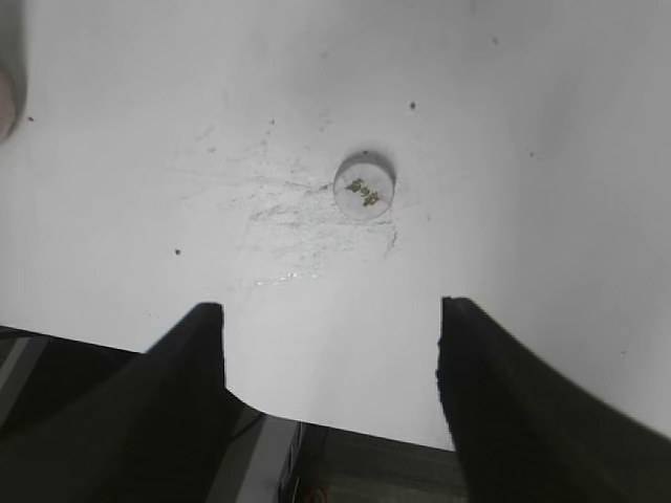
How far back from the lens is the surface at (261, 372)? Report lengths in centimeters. 29.0 centimeters
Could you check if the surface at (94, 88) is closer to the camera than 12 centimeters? no
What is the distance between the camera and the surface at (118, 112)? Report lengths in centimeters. 24.5 centimeters
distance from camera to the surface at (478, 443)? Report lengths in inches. 3.7 inches
